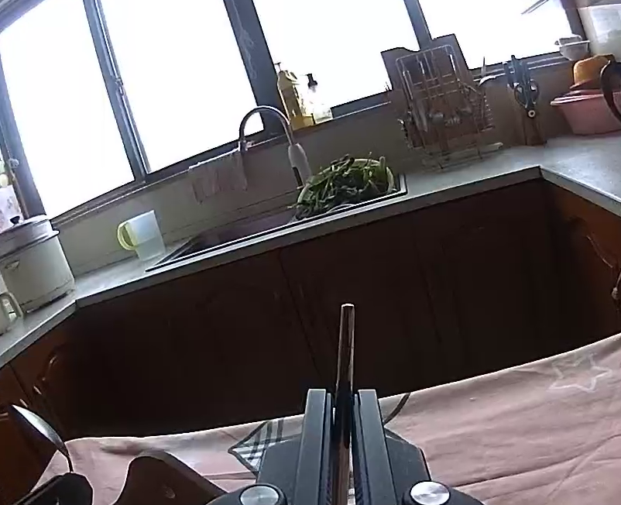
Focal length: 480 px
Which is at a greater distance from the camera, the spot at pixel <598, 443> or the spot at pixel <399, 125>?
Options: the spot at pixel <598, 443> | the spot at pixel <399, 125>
the spot at pixel <399, 125>
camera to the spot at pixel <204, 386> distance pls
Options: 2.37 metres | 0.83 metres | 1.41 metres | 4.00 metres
1.41 metres
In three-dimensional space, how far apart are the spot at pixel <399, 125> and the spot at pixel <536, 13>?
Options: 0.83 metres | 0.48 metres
0.83 metres
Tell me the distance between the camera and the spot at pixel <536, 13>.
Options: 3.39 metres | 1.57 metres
1.57 metres
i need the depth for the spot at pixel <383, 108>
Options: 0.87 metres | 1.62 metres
1.62 metres
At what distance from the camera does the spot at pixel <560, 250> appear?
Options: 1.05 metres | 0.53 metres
1.05 metres
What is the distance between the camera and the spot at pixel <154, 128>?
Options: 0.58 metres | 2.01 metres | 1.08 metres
2.01 metres
